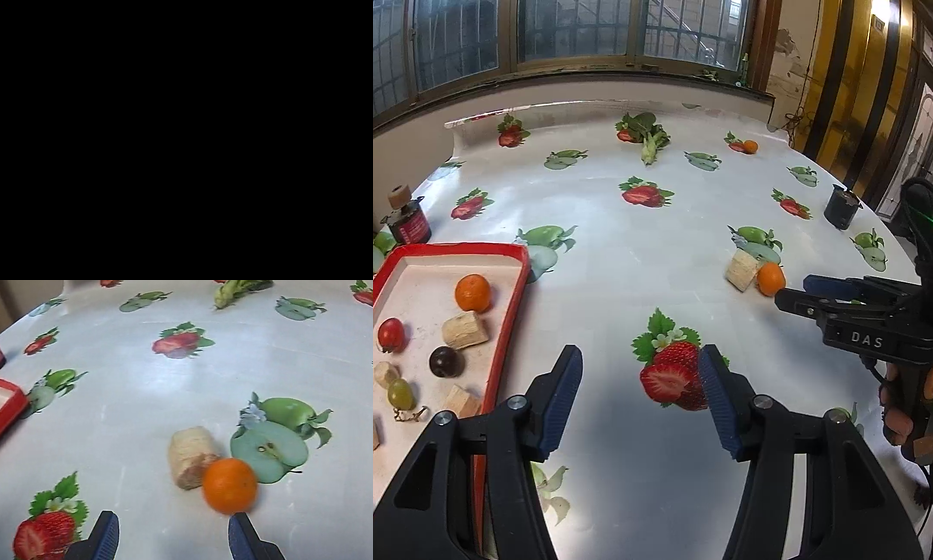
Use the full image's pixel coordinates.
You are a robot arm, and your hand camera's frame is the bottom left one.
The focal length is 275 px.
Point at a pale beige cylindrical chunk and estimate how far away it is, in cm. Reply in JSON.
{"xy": [192, 457], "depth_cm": 16.9}
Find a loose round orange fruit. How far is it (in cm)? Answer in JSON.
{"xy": [230, 491], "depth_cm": 15.3}
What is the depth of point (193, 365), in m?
0.28
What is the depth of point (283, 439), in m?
0.20
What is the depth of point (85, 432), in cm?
24.5
